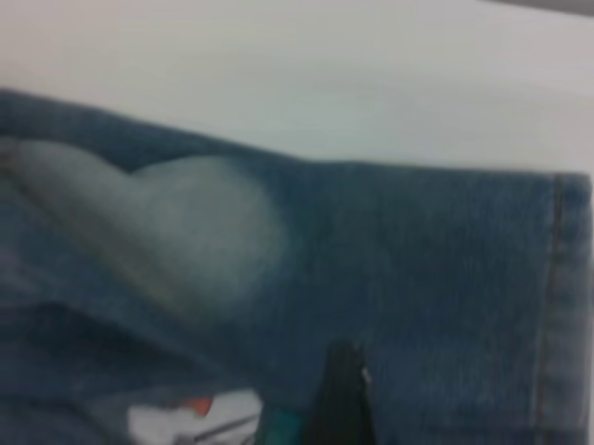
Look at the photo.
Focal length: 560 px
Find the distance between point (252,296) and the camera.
Approx. 26.4 cm
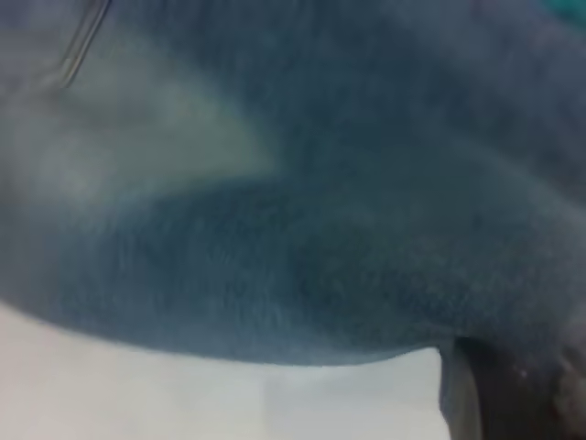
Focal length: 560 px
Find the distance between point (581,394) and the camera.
Approx. 10.4 cm
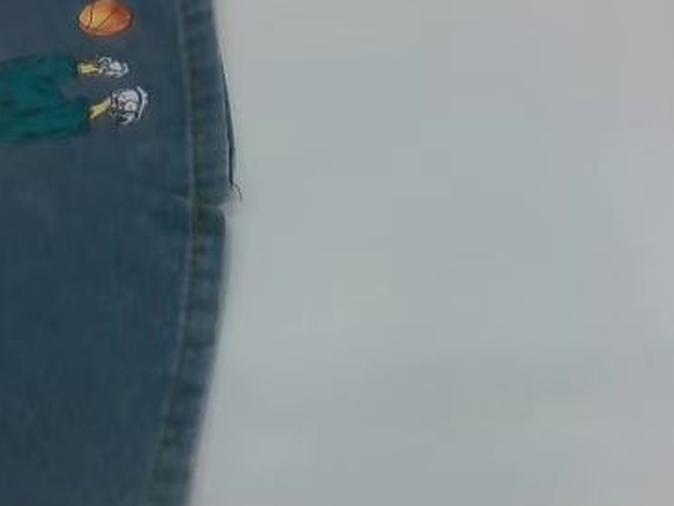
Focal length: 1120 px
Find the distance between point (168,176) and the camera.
Approx. 54.2 cm
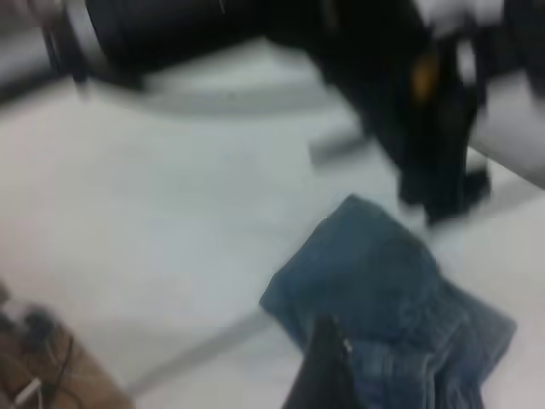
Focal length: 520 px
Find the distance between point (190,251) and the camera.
Approx. 73.0 cm
